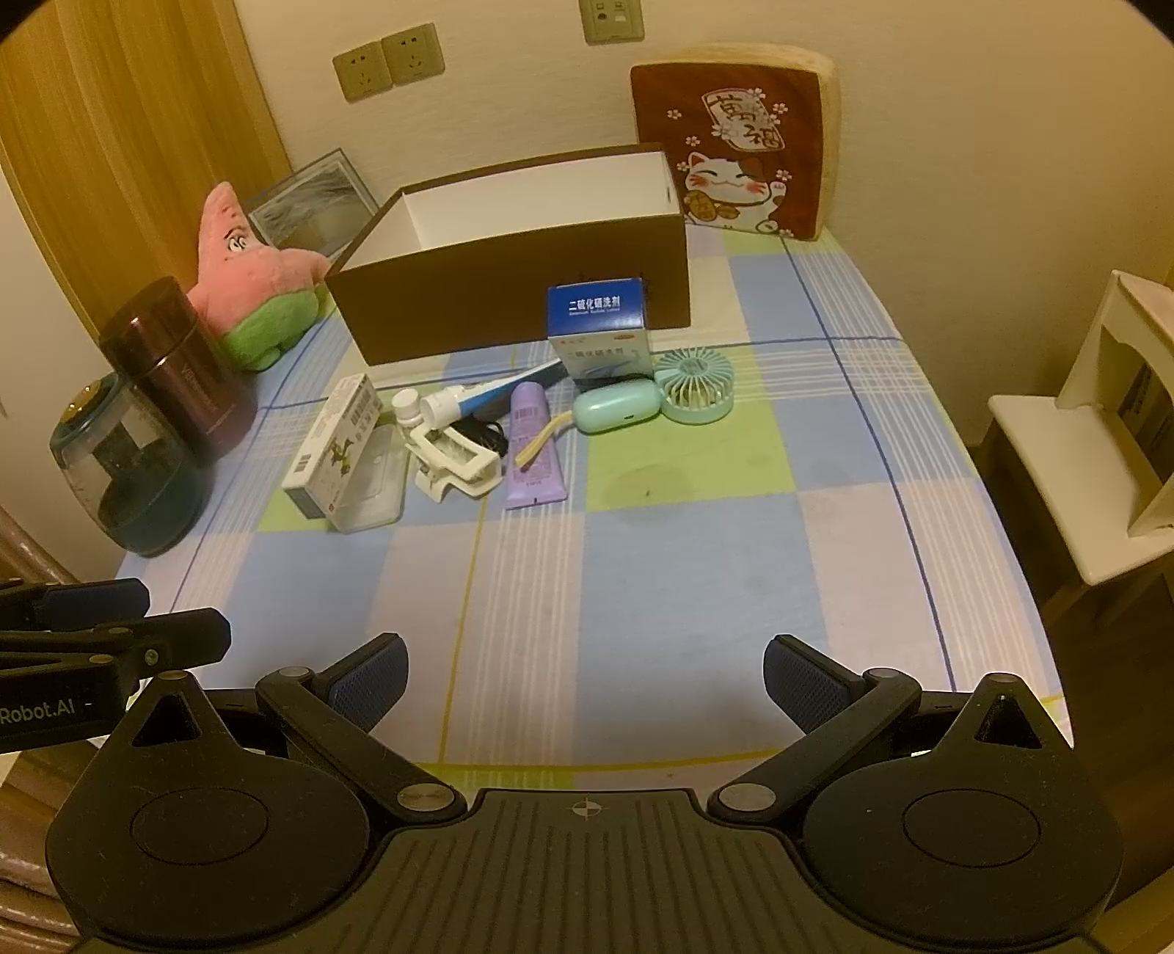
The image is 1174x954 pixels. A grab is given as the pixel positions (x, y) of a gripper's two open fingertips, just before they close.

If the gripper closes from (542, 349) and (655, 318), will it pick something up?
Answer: Yes

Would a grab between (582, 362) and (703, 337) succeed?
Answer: No

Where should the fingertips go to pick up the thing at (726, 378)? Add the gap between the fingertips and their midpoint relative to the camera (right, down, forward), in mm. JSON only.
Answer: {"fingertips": [[539, 341], [655, 316]], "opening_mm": 82, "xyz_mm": [9, -123, 362]}

